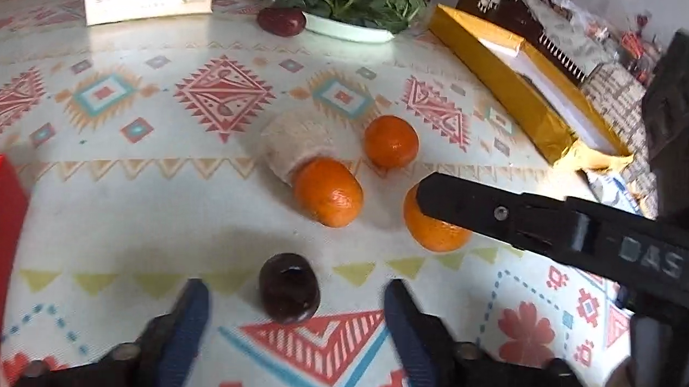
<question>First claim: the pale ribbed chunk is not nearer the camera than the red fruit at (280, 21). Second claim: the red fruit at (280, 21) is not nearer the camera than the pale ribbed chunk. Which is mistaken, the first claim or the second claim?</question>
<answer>the first claim</answer>
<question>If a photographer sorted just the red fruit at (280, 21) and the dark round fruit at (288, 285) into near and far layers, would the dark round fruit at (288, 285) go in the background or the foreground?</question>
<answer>the foreground</answer>
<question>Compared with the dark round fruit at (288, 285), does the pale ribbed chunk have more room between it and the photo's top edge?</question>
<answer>no</answer>
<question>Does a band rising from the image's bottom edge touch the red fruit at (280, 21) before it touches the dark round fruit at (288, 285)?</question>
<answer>no</answer>
